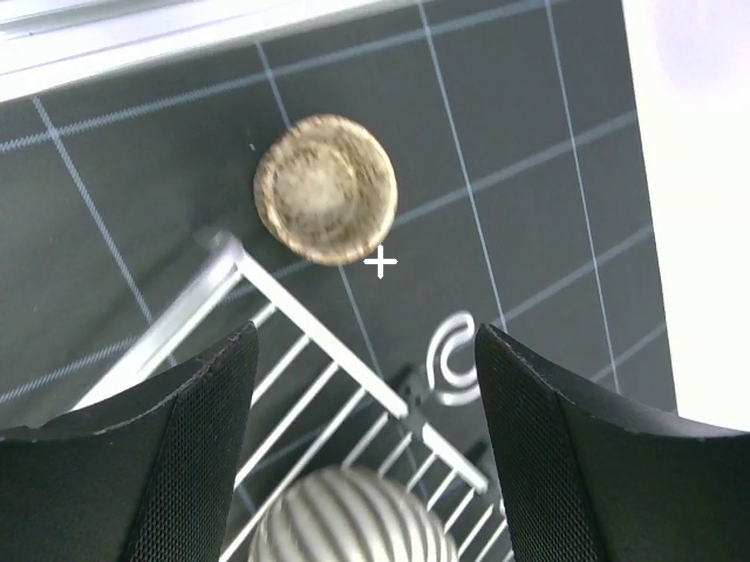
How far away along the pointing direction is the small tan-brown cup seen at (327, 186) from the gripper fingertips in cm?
The approach depth from the fingertips to the small tan-brown cup seen at (327, 186) is about 13.2 centimetres.
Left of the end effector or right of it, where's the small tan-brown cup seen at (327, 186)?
Horizontally, the small tan-brown cup seen at (327, 186) is offset from the gripper to the left.
